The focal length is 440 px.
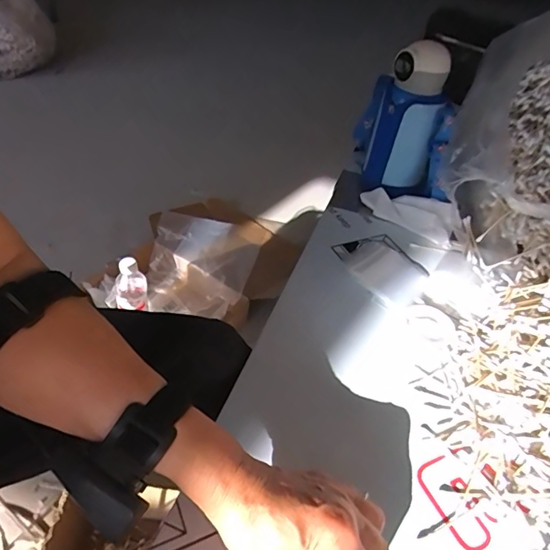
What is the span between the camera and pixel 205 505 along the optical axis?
273 mm

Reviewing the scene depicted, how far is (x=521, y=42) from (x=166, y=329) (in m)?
0.528

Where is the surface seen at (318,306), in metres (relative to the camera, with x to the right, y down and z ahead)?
(0.048, 0.035, 0.489)

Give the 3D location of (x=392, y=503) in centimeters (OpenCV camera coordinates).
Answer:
(9.6, 18.6, 35.8)

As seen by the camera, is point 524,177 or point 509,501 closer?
point 509,501

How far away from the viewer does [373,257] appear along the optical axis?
22.24 inches

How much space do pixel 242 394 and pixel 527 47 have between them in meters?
0.531

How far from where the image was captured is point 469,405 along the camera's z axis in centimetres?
41.6

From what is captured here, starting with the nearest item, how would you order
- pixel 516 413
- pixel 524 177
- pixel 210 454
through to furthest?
1. pixel 210 454
2. pixel 516 413
3. pixel 524 177

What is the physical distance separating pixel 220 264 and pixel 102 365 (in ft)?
2.628

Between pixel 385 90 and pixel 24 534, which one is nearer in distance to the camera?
pixel 385 90

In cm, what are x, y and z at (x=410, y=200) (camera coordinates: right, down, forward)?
(19.6, -10.8, 63.9)

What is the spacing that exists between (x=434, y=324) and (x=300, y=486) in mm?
245

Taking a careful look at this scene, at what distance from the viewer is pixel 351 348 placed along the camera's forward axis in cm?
45.2

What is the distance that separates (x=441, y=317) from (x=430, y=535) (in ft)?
0.684

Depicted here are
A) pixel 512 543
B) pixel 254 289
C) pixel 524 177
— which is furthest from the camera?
pixel 254 289

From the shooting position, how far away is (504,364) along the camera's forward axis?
439mm

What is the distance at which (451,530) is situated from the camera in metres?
0.340

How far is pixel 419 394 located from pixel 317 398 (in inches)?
3.84

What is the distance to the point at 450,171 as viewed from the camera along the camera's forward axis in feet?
1.820

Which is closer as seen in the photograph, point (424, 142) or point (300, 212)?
point (424, 142)

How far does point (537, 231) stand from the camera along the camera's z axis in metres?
0.528

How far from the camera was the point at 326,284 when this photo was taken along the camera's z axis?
0.516m
